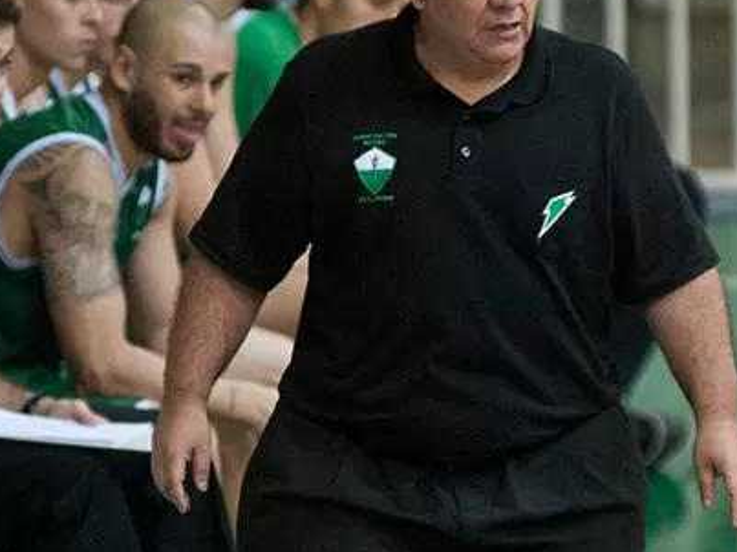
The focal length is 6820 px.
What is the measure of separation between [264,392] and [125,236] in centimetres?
55

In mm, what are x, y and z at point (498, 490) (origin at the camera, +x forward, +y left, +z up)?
(9344, -178, -294)

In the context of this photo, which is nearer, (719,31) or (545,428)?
(545,428)

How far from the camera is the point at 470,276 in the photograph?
9.23m

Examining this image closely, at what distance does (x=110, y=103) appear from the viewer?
13215 millimetres

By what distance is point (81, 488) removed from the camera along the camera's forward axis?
11.6m

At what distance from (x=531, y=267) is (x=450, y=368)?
179mm

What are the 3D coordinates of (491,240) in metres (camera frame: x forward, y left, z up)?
(9.23, -0.17, 0.05)

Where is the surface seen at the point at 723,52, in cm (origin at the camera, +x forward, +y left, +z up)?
(3310, -172, 109)

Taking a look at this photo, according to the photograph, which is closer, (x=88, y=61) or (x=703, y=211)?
(x=88, y=61)

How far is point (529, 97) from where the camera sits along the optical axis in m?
9.33

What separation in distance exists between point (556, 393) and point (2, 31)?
10.2ft

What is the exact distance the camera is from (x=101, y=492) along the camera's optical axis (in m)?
11.6

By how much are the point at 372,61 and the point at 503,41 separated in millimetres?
303

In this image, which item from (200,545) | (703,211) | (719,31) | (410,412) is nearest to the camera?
(410,412)

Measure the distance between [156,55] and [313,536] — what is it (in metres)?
3.69

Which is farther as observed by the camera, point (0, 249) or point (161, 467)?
point (0, 249)

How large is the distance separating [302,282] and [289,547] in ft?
17.6

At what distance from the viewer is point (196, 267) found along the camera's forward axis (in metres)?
9.67

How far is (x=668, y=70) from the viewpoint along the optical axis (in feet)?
102

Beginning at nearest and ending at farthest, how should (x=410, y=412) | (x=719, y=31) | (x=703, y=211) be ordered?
1. (x=410, y=412)
2. (x=703, y=211)
3. (x=719, y=31)

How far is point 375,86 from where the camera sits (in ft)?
30.8

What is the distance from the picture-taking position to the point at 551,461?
30.9 ft
